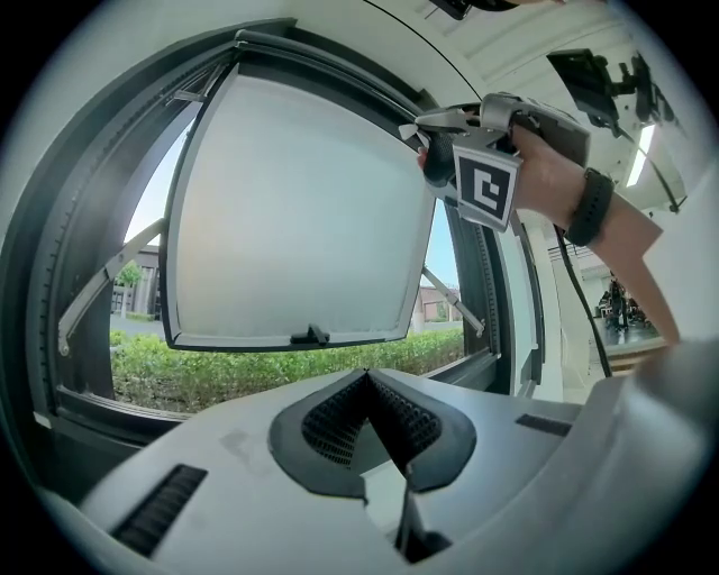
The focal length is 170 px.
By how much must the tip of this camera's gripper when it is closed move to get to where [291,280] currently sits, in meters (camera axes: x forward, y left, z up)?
(0.330, 0.203, 0.072)

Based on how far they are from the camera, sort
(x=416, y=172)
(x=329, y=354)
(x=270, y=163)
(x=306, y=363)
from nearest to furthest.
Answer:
(x=270, y=163)
(x=416, y=172)
(x=306, y=363)
(x=329, y=354)

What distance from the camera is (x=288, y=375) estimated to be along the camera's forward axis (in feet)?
2.964

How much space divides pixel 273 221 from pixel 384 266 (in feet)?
1.253

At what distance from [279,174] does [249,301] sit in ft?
1.101

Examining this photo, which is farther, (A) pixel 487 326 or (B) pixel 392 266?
(B) pixel 392 266

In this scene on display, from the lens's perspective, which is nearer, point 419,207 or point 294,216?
point 294,216

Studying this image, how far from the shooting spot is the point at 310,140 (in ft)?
1.226

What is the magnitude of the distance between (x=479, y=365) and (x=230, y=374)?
52.76 inches

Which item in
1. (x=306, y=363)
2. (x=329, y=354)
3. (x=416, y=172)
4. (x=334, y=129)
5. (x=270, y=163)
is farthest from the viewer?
(x=329, y=354)

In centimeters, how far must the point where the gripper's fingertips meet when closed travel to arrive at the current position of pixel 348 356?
145.1

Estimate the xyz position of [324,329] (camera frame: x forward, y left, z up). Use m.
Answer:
(0.520, 0.124, -0.135)

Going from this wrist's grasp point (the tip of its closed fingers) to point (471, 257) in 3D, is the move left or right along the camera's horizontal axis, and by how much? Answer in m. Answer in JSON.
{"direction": "right", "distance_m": 0.334}

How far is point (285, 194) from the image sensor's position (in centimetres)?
38.3

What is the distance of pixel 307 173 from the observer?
396 mm

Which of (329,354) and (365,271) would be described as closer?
(365,271)

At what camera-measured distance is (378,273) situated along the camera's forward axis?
588mm

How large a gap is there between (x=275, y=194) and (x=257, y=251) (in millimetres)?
149

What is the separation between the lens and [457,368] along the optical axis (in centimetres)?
28.2

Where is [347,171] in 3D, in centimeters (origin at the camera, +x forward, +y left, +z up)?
(45.1, 4.7, 34.9)

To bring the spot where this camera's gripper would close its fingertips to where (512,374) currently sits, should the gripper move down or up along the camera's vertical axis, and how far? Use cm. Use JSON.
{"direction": "down", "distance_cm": 19.9}

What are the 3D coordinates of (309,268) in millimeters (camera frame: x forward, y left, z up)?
(461, 151, 51)

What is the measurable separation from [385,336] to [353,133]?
720mm

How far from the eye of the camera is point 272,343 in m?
0.427

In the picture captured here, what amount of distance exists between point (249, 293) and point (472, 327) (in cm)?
64.3

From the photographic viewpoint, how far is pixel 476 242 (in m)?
0.460

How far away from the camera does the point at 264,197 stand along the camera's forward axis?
358 millimetres
